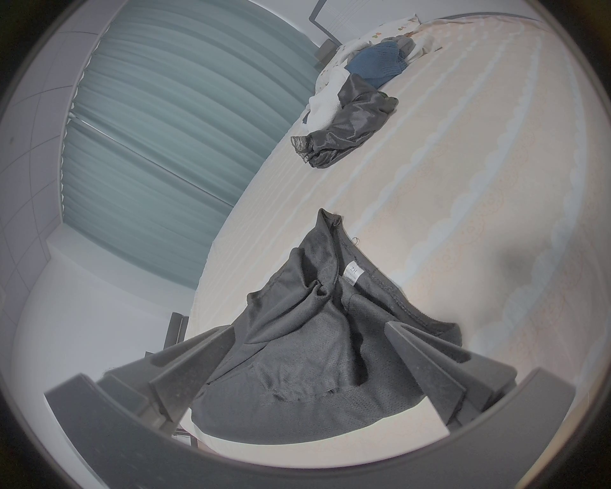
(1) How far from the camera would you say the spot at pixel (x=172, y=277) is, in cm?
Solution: The camera is 202.5 cm from the spot at pixel (x=172, y=277).
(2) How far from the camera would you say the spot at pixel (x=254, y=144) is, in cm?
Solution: The camera is 130.9 cm from the spot at pixel (x=254, y=144).
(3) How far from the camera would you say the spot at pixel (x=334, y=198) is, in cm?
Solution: The camera is 23.6 cm from the spot at pixel (x=334, y=198).
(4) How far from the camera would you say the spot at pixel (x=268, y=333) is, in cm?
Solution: The camera is 18.9 cm from the spot at pixel (x=268, y=333).
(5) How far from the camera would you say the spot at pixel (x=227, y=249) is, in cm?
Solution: The camera is 71.5 cm from the spot at pixel (x=227, y=249).
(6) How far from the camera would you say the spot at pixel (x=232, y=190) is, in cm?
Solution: The camera is 152.7 cm from the spot at pixel (x=232, y=190).
